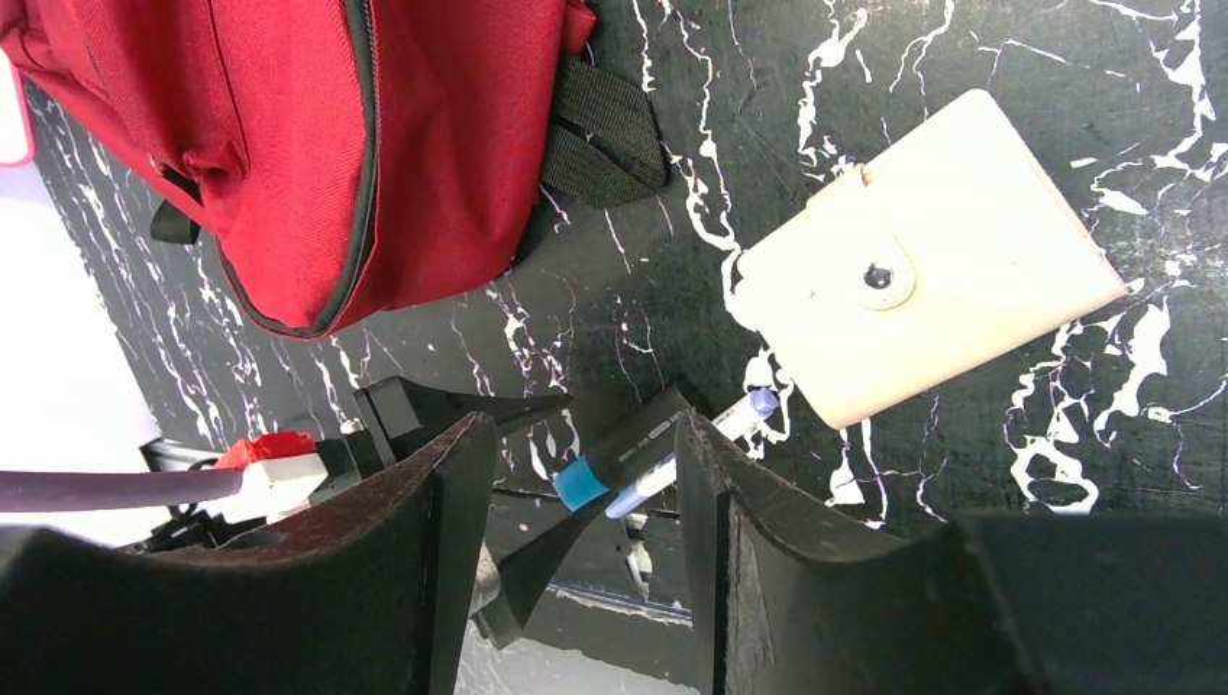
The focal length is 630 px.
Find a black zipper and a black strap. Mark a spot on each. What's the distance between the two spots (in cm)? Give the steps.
Black zipper: pixel (359, 28), depth ≈ 18.3 cm
Black strap: pixel (611, 174), depth ≈ 27.1 cm
Difference across the image ≈ 7.6 cm
Depth difference = 27.1 − 18.3 = 8.8 cm
Straight-line distance = √(difference across the image² + depth difference²) = √(7.6² + 8.8²) = 11.6 cm
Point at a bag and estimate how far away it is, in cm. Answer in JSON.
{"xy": [339, 126], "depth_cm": 21.6}
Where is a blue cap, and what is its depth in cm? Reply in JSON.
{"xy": [577, 485], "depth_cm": 33.9}
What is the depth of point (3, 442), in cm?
63.5
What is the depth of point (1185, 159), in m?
0.179
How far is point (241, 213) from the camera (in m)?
0.355
